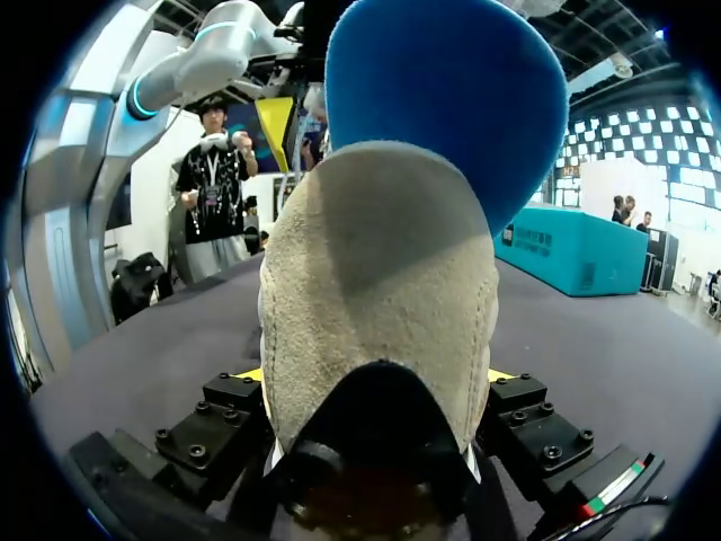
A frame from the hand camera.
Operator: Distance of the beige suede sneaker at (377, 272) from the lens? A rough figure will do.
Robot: 6 cm.
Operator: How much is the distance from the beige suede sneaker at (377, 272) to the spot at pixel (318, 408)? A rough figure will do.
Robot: 4 cm.
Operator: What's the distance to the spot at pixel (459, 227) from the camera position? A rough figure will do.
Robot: 6 cm.
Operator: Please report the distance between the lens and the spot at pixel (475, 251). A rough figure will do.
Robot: 6 cm.
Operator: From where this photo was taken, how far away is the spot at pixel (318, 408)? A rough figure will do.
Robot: 5 cm.
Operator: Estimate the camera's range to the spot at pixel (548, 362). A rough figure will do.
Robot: 15 cm.
